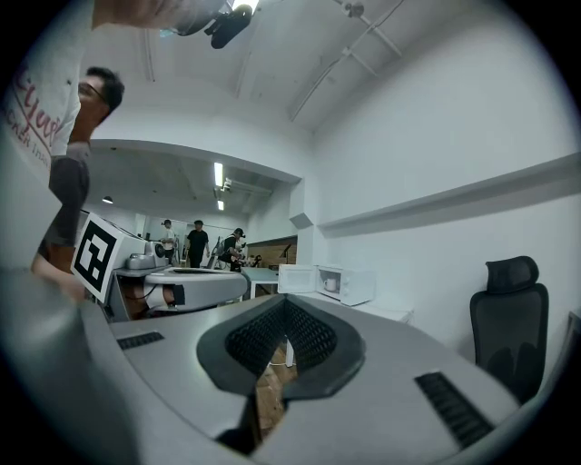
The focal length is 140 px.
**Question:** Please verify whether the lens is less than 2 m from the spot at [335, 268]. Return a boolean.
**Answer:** true

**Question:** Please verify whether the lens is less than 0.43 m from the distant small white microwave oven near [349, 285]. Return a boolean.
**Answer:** false

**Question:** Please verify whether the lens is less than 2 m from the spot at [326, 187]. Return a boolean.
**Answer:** true

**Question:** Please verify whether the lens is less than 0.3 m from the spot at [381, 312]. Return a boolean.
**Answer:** false

